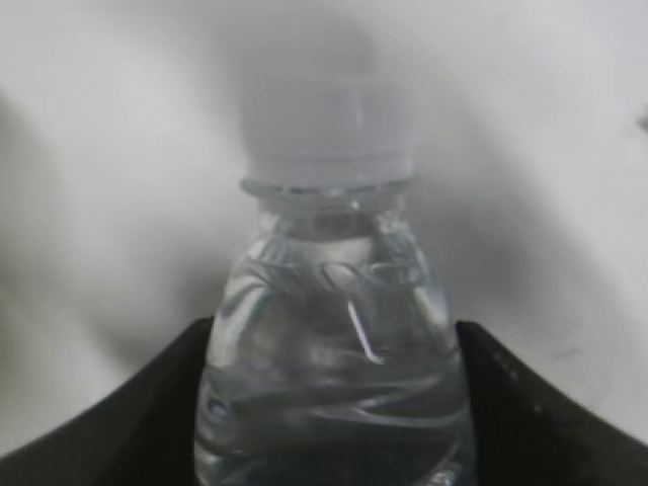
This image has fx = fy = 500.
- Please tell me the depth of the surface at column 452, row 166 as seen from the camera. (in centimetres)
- 13.2 centimetres
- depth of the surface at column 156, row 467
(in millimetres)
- 80 millimetres
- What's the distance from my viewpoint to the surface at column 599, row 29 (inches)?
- 5.0 inches
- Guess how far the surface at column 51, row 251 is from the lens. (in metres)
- 0.127 metres
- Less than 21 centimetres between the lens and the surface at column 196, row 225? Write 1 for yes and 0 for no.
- 1
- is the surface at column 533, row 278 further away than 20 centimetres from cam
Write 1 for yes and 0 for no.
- 0
